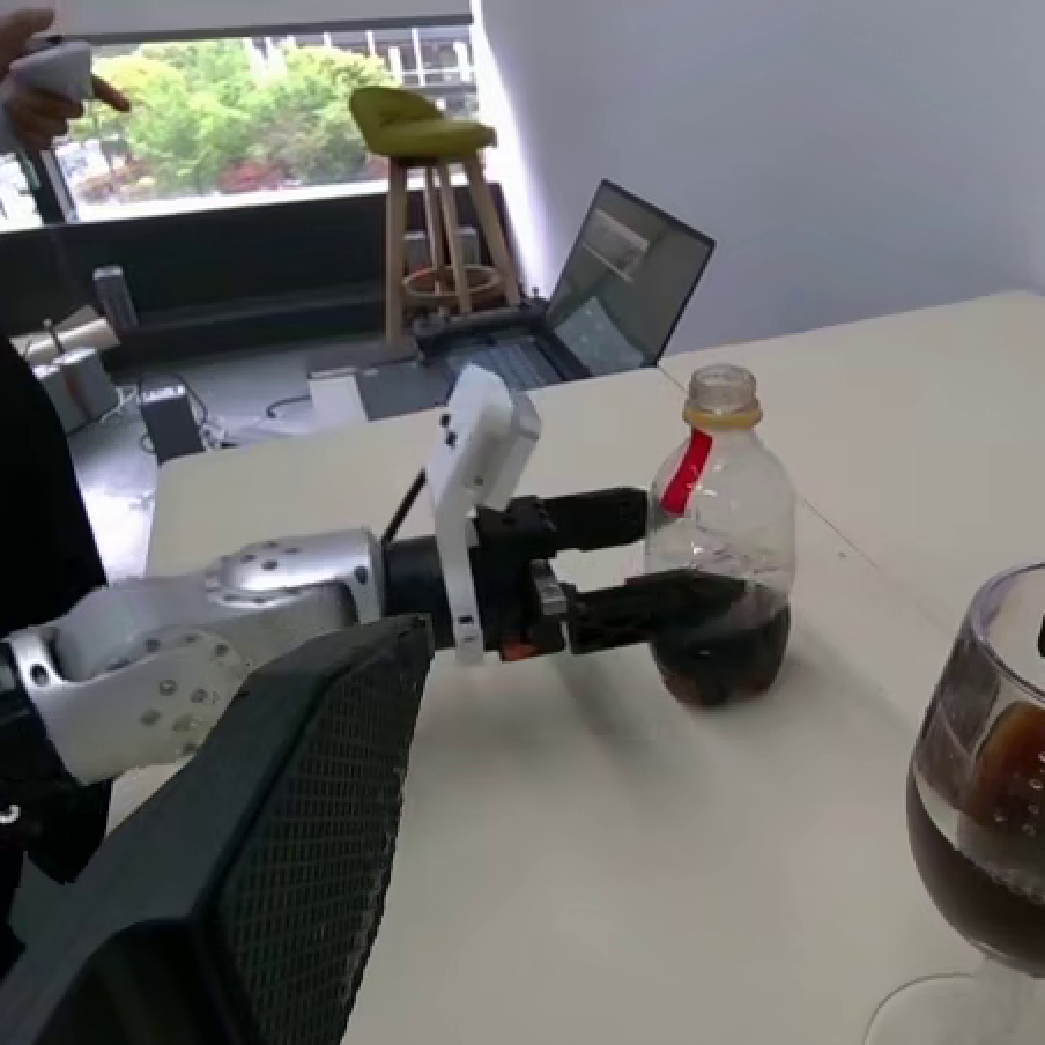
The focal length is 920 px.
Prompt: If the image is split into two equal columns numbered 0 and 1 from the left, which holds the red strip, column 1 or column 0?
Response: Column 1.

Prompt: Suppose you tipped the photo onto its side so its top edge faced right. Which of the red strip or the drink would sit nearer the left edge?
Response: The drink.

